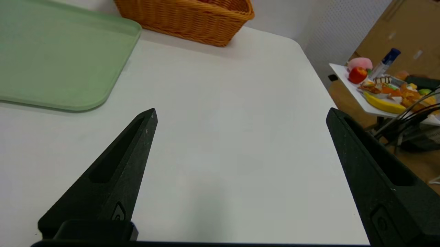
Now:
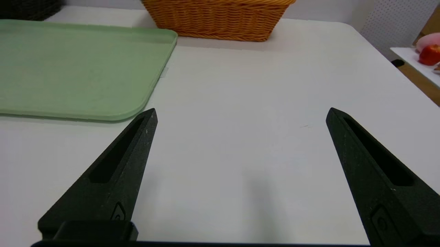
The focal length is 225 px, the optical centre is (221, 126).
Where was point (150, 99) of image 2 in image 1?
[111, 92]
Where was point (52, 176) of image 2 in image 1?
[12, 161]
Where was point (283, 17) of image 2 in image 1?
[243, 24]
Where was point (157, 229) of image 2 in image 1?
hidden
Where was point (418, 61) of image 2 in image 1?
[348, 79]
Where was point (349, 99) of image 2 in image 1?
[285, 110]
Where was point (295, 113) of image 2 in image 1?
[241, 118]
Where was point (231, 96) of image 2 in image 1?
[189, 98]
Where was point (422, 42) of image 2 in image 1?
[352, 63]
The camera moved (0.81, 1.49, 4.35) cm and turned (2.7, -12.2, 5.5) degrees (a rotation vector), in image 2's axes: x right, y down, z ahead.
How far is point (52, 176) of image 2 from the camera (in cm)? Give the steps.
In image 1: (12, 161)
Lens distortion: small
Corrected for the turn = (12, 161) rotated by (-2.7, 12.2, -5.5) degrees = (90, 181)
Shift in x = 90 - 52 = 38 px
Pixels from centre = 90 - 221 = -131 px
Depth = (focal length * move right - pixels from centre * move ahead) / shift = (225 * 0.81 - (-131) * 4.35) / 38 = (182.25 - (-569.85)) / 38 = 752.1 / 38 = 19.8 cm
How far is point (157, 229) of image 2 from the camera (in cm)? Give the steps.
In image 1: hidden, so can't triangulate
Depth by eye ≈ 16.5 cm
